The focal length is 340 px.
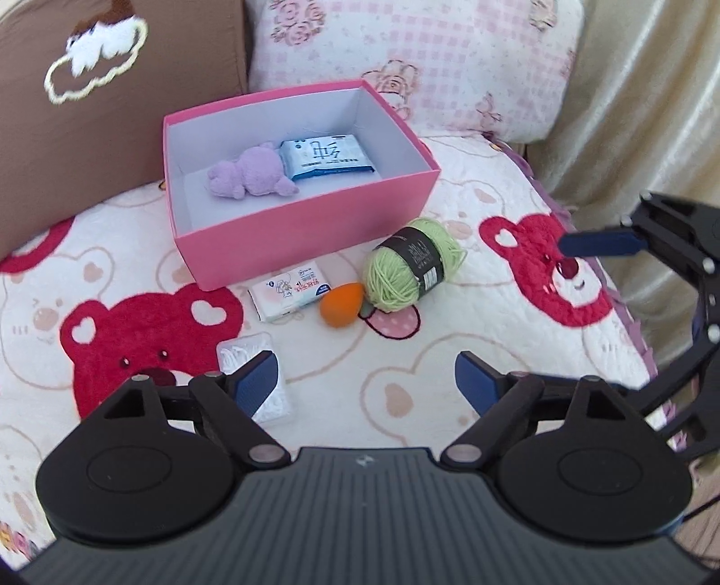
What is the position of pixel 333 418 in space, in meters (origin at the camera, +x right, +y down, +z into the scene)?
(-0.029, 0.137, 0.307)

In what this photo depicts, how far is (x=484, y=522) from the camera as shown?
40 millimetres

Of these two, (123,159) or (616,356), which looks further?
(616,356)

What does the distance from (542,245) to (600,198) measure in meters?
0.424

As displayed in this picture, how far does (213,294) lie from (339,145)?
279 mm

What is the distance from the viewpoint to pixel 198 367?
1.006 feet

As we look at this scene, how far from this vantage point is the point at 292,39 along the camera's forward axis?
13.77 inches

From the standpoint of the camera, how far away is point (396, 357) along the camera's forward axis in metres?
0.350

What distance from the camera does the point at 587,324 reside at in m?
0.403

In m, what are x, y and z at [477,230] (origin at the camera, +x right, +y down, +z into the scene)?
(0.163, -0.067, 0.457)

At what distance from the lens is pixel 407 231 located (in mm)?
356

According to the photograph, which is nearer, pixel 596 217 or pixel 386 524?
pixel 386 524

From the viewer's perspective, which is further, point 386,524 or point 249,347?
point 249,347

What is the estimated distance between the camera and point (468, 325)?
38.1 centimetres

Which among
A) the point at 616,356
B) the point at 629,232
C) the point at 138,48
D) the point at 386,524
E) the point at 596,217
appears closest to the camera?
the point at 386,524

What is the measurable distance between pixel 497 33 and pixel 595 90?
374 millimetres

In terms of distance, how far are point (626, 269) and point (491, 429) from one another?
789mm

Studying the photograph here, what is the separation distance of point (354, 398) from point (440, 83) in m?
0.481

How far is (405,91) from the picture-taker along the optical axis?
1.521ft

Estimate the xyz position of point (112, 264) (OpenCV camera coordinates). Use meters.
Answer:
(-0.315, -0.016, 0.336)

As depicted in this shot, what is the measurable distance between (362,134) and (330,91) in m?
0.089

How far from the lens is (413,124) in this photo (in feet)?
1.707

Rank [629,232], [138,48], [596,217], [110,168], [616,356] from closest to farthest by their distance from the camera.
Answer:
1. [629,232]
2. [138,48]
3. [110,168]
4. [616,356]
5. [596,217]
